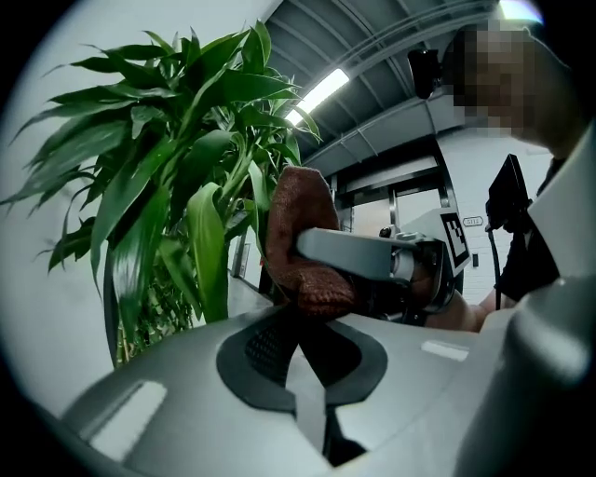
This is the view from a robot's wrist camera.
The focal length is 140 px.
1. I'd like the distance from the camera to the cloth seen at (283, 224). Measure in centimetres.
Around 10.6cm.
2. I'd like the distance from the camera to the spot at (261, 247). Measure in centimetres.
Around 11.2cm.
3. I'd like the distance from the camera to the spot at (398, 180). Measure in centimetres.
Around 188.2cm.
